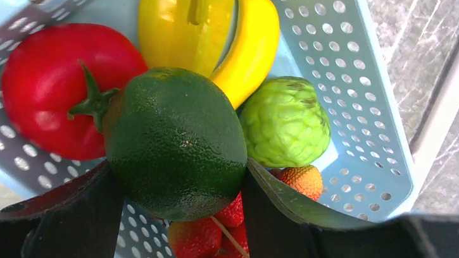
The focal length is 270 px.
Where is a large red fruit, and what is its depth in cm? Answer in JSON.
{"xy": [50, 89], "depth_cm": 13.1}
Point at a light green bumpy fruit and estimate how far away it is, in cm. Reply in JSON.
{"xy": [283, 122], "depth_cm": 19.0}
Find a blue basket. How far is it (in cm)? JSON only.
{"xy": [366, 96], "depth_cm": 20.6}
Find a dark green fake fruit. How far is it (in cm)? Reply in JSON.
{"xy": [176, 142], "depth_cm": 10.2}
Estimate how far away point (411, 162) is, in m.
0.225
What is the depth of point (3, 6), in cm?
10.4
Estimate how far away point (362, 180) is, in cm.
27.2
